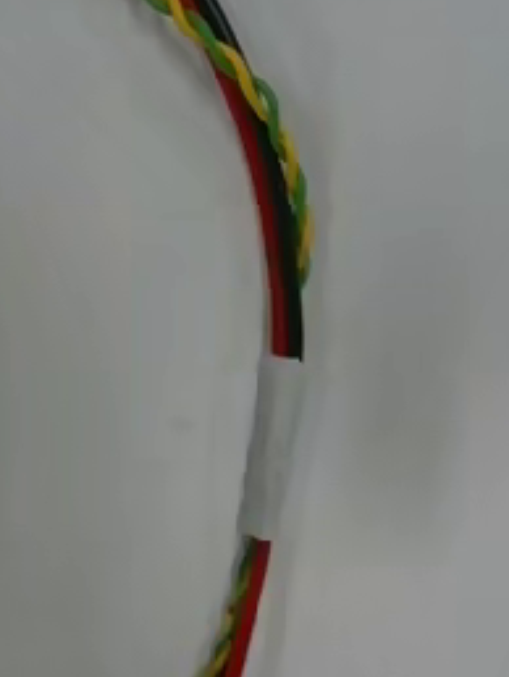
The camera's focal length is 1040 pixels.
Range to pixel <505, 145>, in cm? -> 11.9 cm
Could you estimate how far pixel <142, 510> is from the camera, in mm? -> 132 mm
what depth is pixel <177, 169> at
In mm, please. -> 120 mm
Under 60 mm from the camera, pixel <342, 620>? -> no
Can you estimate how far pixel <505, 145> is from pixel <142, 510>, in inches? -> 2.5 in
